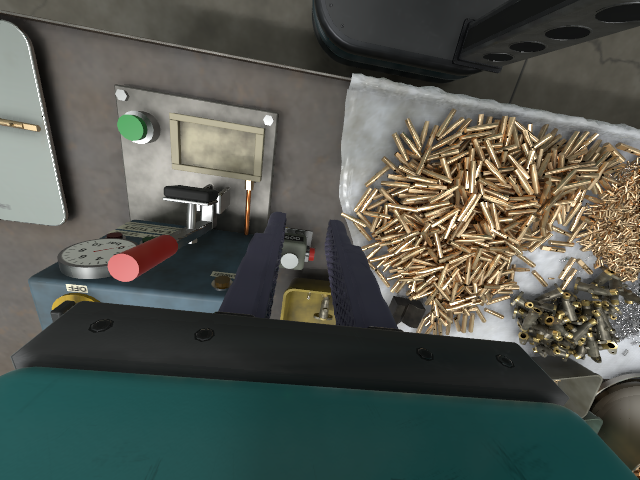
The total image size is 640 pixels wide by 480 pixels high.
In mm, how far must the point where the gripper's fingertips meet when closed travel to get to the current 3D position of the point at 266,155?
167

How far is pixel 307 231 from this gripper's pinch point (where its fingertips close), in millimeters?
178

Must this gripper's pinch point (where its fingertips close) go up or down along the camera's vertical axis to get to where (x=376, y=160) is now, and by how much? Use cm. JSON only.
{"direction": "up", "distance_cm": 9.7}

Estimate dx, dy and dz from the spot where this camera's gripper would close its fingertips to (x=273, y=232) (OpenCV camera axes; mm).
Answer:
(-17, 3, -46)

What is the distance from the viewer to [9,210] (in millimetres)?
341

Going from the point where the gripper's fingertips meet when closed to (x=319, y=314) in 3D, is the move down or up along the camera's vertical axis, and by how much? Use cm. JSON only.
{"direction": "down", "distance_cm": 12.2}

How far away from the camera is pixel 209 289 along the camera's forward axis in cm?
24.3

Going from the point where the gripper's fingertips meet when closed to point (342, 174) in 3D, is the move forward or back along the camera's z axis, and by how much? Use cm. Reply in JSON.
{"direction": "forward", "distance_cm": 15.1}

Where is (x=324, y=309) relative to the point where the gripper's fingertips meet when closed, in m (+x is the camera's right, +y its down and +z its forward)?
(0.017, 0.111, 0.199)

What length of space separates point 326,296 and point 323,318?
0.125 ft

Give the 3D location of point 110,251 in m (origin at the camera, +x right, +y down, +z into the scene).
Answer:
(-0.195, 0.011, 0.253)

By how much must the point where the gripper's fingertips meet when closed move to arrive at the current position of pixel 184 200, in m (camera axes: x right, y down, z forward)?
(-0.111, -0.028, 0.037)

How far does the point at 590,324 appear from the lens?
41.0cm

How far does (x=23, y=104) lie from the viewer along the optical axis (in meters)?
0.297

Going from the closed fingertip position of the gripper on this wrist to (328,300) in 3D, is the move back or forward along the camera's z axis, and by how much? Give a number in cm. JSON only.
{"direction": "forward", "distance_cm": 19.9}

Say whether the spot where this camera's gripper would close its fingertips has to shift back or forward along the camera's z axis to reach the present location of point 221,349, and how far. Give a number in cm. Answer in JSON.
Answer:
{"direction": "back", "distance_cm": 14.3}

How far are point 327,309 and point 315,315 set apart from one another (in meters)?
0.025

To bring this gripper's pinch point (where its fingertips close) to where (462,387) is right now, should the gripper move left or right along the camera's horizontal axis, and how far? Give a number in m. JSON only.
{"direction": "right", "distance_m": 0.045}

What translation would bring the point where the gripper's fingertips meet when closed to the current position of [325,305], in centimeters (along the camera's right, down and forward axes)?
(1.9, 10.6, 20.0)
